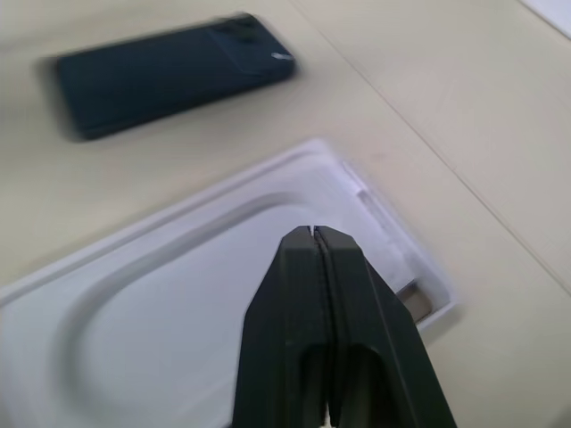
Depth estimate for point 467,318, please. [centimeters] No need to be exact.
approx. 16 cm

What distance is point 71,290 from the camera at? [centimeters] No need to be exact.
approx. 15 cm

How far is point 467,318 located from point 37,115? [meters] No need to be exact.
approx. 0.25 m

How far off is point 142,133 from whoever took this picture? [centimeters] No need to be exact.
approx. 20 cm

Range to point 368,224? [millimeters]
approx. 182 mm

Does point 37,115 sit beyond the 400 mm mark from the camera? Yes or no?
no

